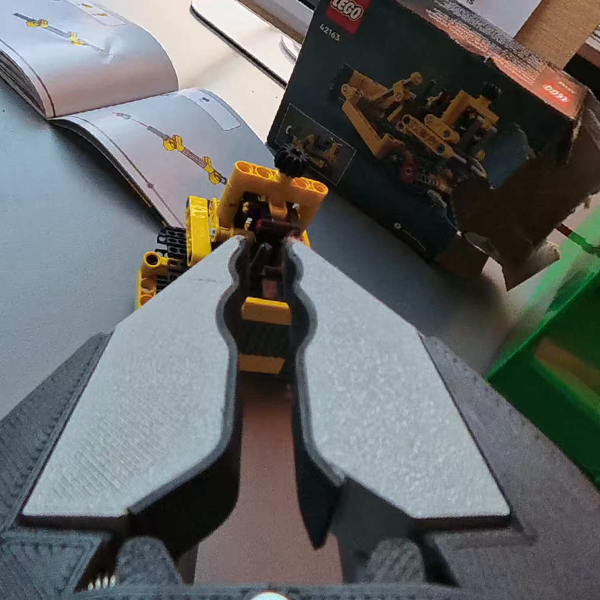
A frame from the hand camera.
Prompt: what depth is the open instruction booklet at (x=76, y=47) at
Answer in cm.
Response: 27.9 centimetres

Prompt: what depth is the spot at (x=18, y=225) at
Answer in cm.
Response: 20.6 centimetres

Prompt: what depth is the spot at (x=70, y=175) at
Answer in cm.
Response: 23.8 centimetres

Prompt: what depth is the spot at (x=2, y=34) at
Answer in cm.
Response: 26.1 centimetres

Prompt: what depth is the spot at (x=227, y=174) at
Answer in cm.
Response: 27.8 centimetres

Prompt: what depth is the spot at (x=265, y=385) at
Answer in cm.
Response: 21.2 centimetres

